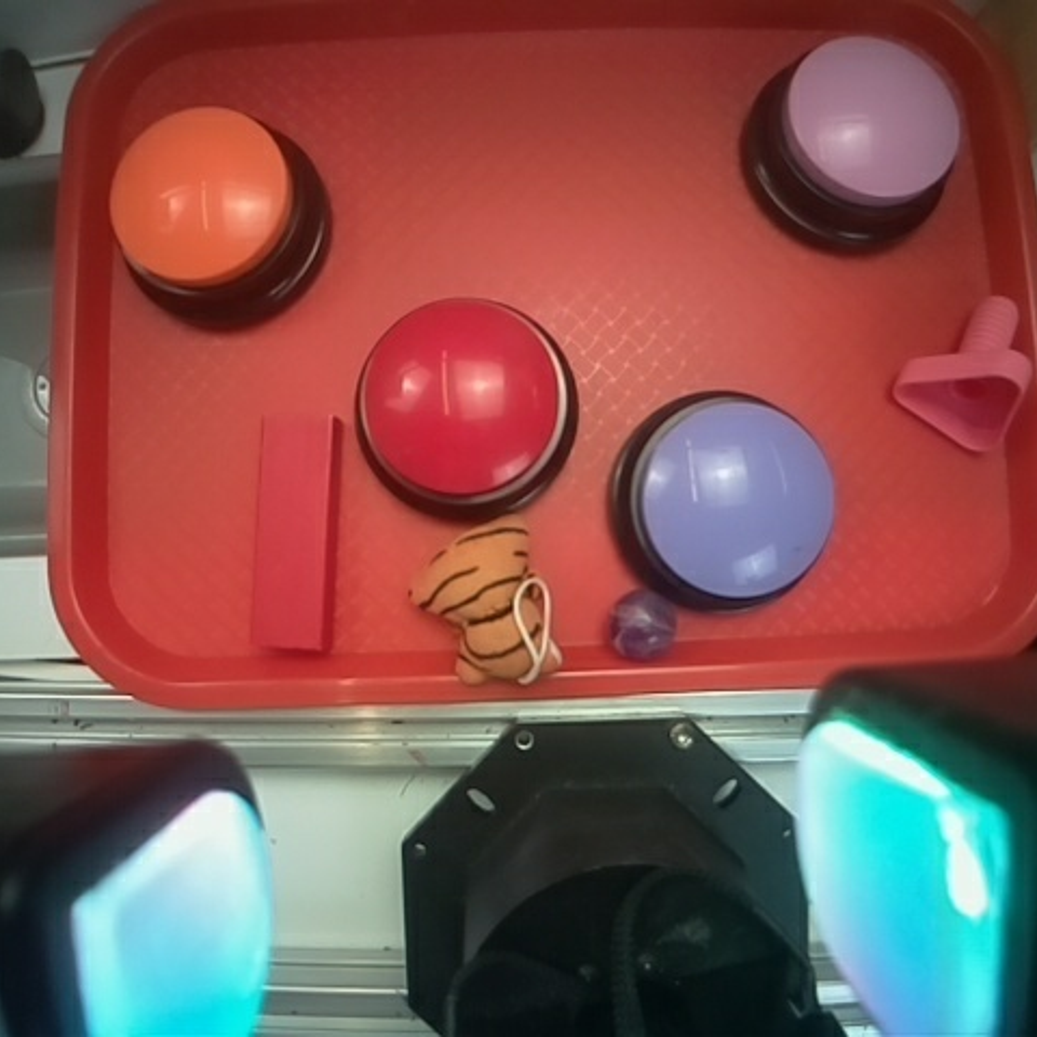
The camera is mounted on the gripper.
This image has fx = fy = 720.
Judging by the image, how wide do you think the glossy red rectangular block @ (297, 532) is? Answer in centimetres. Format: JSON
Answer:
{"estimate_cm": 2.9}
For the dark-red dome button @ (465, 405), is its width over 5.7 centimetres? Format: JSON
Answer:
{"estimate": true}
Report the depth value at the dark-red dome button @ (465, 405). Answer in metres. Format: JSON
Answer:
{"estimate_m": 0.253}
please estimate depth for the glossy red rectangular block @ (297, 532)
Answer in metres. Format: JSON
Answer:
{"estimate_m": 0.270}
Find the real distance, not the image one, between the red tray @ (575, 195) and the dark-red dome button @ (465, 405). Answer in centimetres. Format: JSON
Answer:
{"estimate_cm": 11.0}
